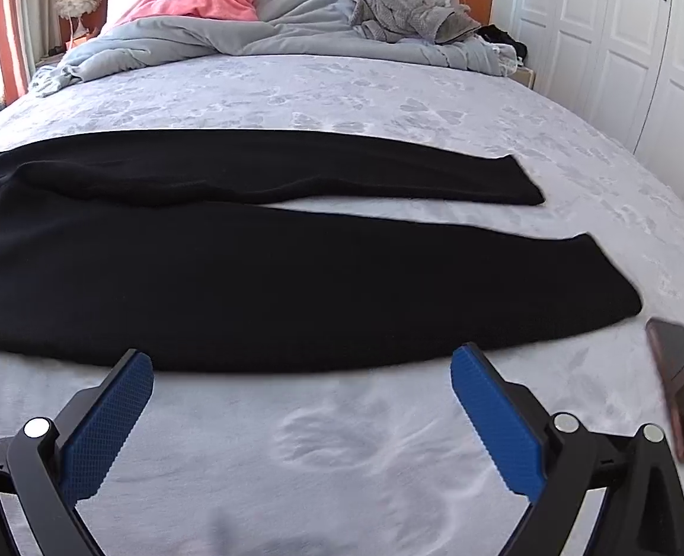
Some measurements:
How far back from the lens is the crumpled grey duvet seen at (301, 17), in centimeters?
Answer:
110.2
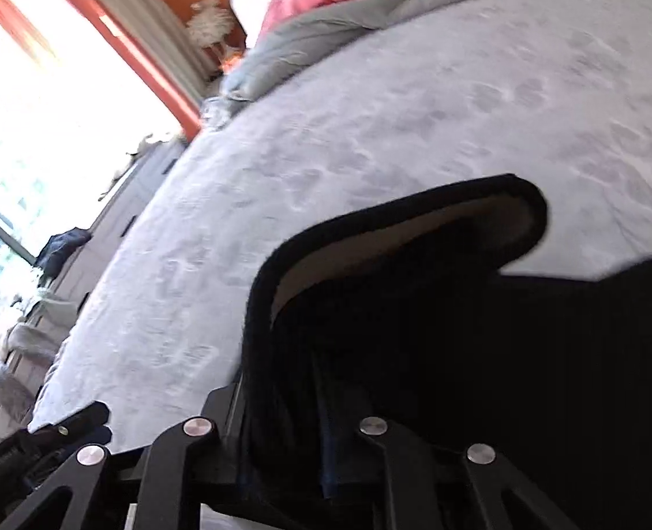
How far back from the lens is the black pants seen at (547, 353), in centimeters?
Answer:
18.7
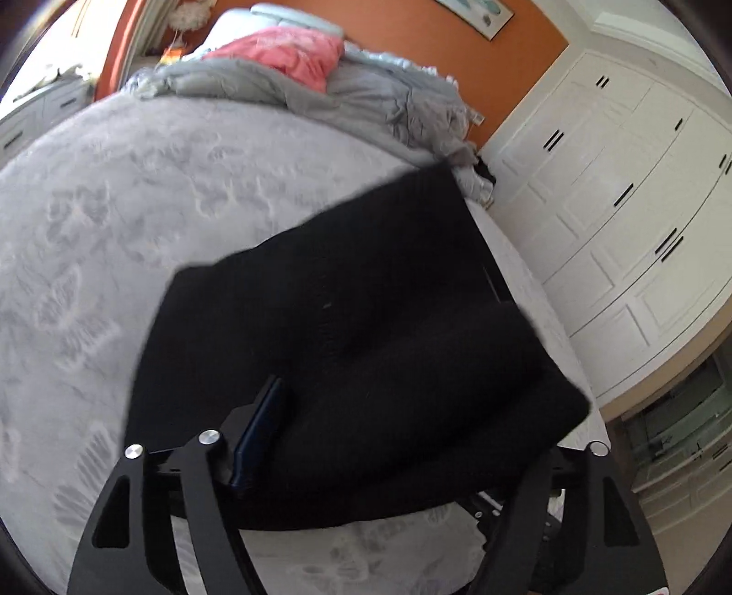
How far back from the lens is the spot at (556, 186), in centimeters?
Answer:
157.2
